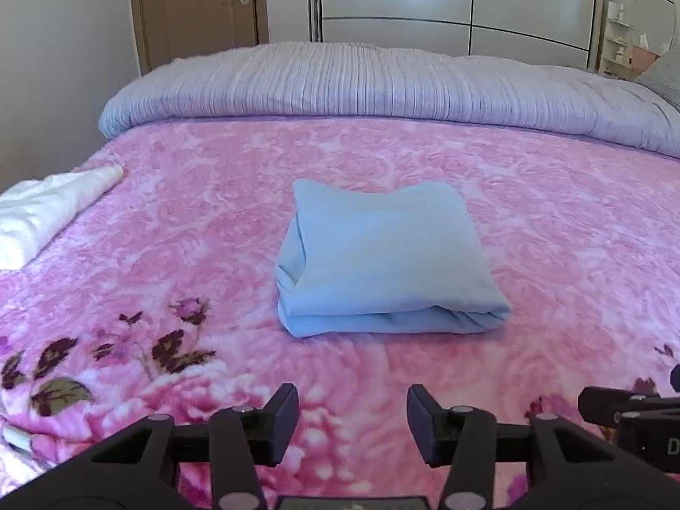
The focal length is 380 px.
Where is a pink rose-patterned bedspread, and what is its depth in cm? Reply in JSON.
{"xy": [629, 266], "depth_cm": 46.2}
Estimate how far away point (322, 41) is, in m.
1.920
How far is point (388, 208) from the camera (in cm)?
48.5
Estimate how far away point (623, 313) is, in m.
0.386
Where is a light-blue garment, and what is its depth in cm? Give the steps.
Position in the image: (399, 261)
Endpoints: (278, 259), (483, 254)
Size in the image = √((483 − 278)² + (259 − 254)²) = 205 px
Physical size ≈ 22.3 cm
Distance from the camera = focal length × physical size / size in the image = 380 × 22.3 / 205 = 41.3 cm
